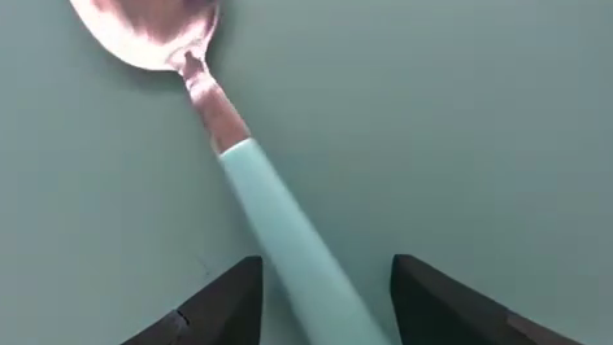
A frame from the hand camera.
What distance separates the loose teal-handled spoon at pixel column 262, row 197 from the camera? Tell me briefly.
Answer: Roughly 0.100 metres.
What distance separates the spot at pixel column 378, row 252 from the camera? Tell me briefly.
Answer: 0.101 metres or so.
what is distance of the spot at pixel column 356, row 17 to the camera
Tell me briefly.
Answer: 0.102 metres from the camera.
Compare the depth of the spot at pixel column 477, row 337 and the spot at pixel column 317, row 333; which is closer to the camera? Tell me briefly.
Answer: The nearer one is the spot at pixel column 477, row 337.
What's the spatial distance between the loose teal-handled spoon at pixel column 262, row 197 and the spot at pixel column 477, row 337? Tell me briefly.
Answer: My estimate is 0.055 metres.
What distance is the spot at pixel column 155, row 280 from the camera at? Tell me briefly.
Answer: 0.106 metres, roughly.
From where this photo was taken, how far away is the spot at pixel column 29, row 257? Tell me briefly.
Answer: Close to 0.109 metres.
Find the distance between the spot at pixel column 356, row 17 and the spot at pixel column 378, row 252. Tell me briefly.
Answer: My estimate is 0.056 metres.
